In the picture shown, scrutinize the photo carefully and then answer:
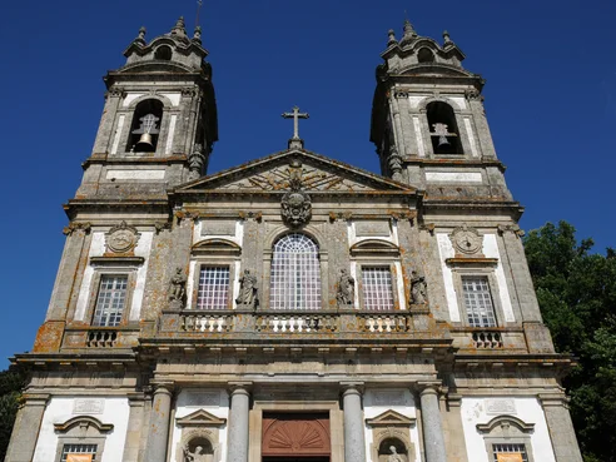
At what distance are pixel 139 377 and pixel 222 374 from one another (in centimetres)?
253

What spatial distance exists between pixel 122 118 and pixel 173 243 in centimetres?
695

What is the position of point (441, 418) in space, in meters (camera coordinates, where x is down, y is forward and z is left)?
(4.62, 14.37, -3.28)

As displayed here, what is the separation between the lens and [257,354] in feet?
46.5

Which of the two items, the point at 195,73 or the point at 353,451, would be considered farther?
the point at 195,73

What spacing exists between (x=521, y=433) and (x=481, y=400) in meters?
1.21

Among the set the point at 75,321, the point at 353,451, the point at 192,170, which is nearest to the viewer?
the point at 353,451

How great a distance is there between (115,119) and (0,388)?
30.5m

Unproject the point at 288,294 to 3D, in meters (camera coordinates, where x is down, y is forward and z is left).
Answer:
(1.81, 16.41, 0.55)

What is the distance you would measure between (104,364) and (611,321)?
20920mm

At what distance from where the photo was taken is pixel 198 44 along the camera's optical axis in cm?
2412

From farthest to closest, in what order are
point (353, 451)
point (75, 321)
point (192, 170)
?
point (192, 170), point (75, 321), point (353, 451)

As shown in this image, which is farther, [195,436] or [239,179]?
[239,179]

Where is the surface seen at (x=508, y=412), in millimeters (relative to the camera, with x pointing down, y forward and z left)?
(4637, 14963, -5128)

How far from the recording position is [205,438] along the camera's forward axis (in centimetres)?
1376

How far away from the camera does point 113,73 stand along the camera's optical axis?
22.4m

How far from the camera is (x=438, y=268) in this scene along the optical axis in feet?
57.4

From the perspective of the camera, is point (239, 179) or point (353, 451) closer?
point (353, 451)

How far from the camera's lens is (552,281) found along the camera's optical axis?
27832mm

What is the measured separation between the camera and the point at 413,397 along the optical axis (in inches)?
567

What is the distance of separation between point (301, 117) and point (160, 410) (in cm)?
1133

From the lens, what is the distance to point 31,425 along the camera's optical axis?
14262 millimetres

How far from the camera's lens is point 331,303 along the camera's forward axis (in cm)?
1596
